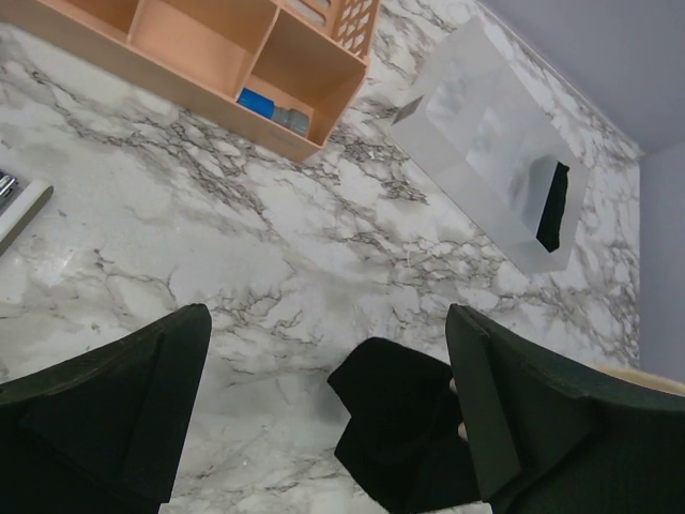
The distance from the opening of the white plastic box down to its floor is 2.2 inches.
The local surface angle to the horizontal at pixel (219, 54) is 12°.
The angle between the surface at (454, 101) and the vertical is 90°.
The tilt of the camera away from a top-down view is 34°.
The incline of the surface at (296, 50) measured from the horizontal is 88°.
